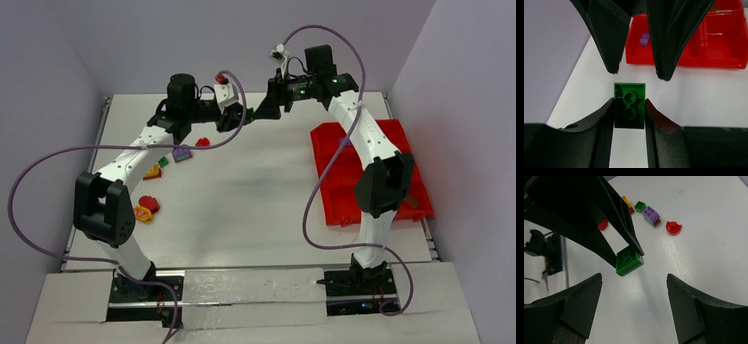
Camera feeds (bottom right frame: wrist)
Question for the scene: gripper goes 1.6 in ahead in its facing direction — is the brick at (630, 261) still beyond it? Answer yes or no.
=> No.
